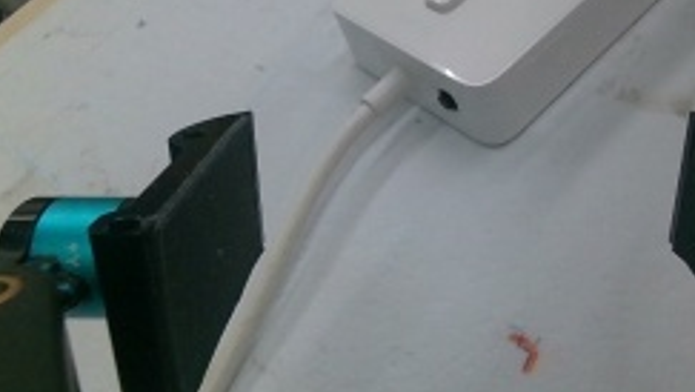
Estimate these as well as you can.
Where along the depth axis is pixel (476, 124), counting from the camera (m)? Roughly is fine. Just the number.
0.20
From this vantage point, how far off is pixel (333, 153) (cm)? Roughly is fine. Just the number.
21
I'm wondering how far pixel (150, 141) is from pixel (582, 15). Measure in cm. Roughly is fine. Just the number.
18
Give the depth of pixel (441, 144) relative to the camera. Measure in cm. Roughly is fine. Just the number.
21
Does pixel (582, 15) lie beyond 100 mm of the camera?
yep
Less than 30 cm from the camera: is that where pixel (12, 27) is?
nope
